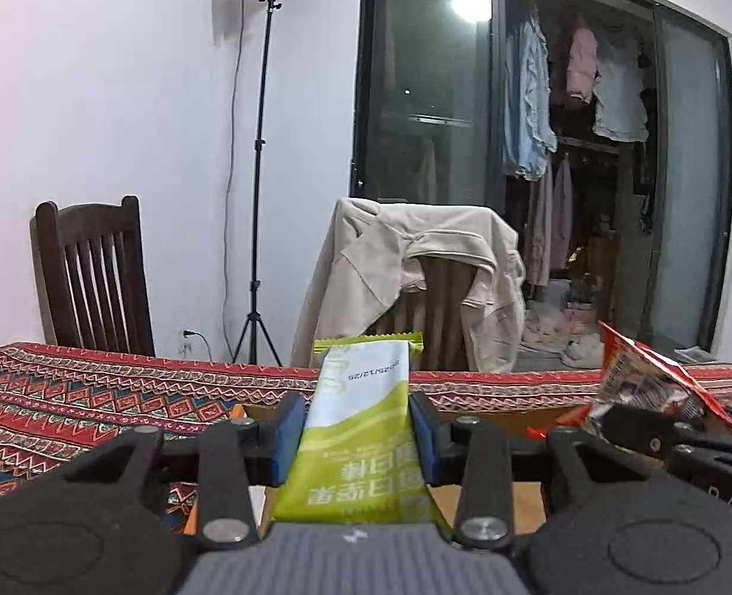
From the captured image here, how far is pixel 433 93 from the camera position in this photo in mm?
1879

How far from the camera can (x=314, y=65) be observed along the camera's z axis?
164.4 centimetres

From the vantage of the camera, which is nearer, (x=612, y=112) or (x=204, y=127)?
(x=204, y=127)

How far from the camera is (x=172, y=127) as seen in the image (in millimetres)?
1208

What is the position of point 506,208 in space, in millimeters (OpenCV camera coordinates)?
(1053, -665, 3148)

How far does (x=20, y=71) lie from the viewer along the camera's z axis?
20.04 inches

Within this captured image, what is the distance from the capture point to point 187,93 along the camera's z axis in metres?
1.28

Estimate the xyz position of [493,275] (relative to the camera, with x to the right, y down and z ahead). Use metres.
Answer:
(0.332, -0.058, 1.117)

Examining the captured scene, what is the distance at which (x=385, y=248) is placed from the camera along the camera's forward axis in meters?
1.12

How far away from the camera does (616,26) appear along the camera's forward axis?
2.16m

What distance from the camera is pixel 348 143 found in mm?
1744

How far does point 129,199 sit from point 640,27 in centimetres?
301.2

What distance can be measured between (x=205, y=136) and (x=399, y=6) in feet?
3.64

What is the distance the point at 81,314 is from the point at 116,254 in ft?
0.72

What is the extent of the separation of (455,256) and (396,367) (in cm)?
100.7

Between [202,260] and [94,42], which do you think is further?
[202,260]

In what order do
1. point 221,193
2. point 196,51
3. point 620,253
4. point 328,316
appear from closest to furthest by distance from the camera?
point 328,316
point 196,51
point 221,193
point 620,253

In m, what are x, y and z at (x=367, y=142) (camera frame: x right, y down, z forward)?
(0.007, -0.675, 1.850)

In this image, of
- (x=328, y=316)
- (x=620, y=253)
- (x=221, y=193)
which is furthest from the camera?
(x=620, y=253)

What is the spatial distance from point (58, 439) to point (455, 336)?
1002 mm

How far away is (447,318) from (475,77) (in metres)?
1.31

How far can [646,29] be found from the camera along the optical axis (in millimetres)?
2026

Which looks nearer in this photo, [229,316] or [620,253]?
[229,316]
